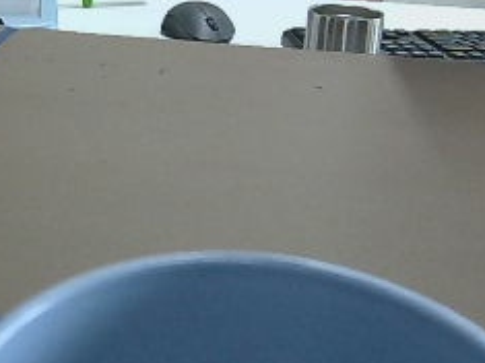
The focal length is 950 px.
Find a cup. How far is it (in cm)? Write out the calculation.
Pixel: (335, 25)
Edges: (305, 25), (381, 31)
Size in pixels = sqrt((381 - 305)**2 + (31 - 25)**2) = 76 px
Physical size ~ 5.6 cm
Distance = focal length * physical size / size in pixels = 950 * 5.6 / 76 = 70.0 cm
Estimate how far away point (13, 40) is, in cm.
67.6
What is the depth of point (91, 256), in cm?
37.5
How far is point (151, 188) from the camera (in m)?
0.440
